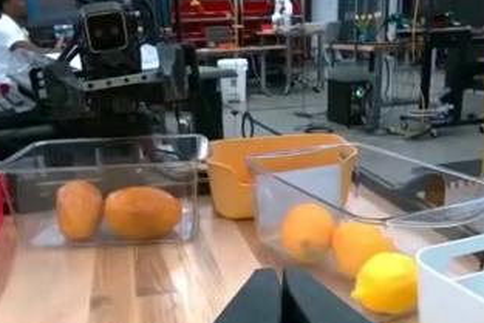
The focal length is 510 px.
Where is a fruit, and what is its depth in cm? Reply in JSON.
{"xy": [79, 197], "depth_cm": 58.5}
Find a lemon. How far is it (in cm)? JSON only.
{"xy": [385, 291], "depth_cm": 41.6}
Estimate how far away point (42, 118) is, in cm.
110.8
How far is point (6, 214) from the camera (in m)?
0.702
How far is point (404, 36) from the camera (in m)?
4.709
